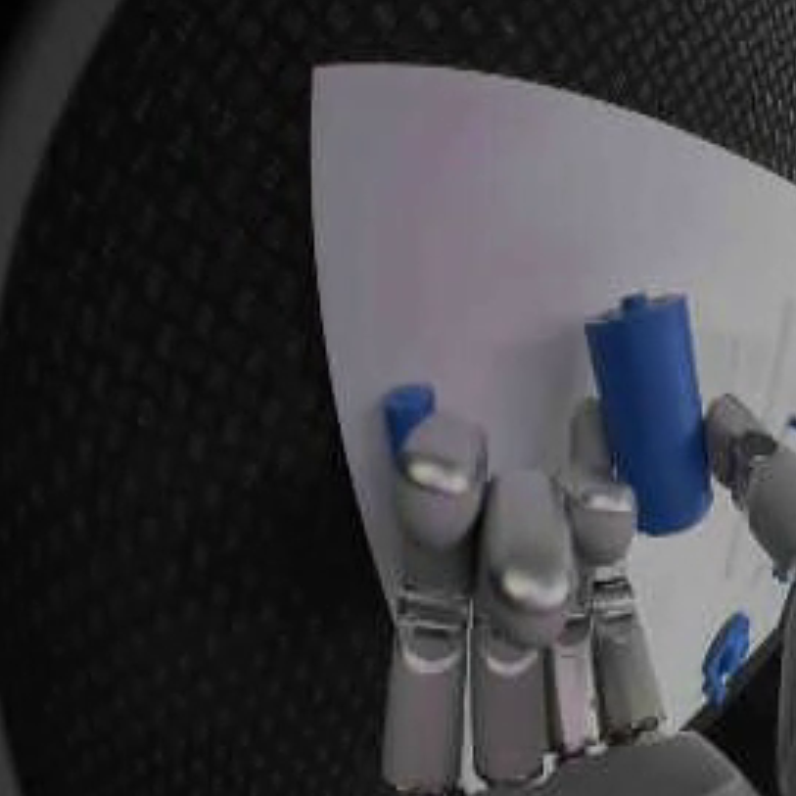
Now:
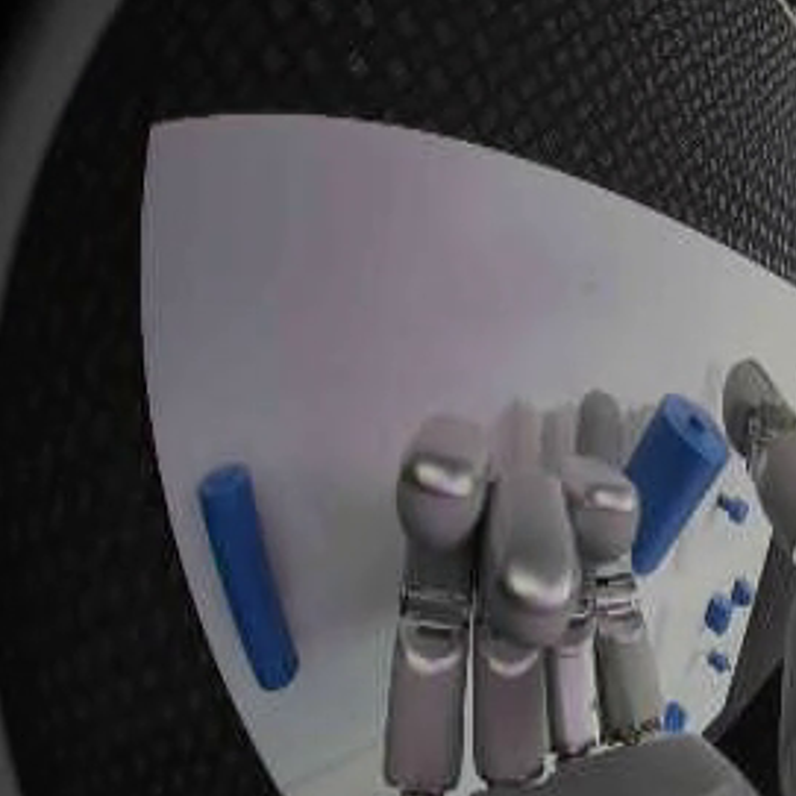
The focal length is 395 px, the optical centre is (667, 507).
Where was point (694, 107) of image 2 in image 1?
[752, 47]
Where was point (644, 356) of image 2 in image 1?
[709, 286]
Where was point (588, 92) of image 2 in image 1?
[653, 34]
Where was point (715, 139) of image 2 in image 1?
[771, 76]
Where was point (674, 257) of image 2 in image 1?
[735, 190]
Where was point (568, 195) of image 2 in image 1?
[638, 133]
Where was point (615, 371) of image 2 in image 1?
[683, 300]
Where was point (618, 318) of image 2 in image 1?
[685, 250]
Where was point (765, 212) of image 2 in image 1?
out of view
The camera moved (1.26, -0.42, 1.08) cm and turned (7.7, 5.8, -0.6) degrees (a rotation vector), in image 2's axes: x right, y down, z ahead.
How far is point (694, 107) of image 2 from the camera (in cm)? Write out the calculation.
Match in image 1: (752, 47)
Lens distortion: too large to triangulate
Depth ~ 14.3 cm
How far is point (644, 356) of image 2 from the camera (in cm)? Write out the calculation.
Match in image 1: (709, 286)
Lens distortion: too large to triangulate
Depth ~ 17.4 cm
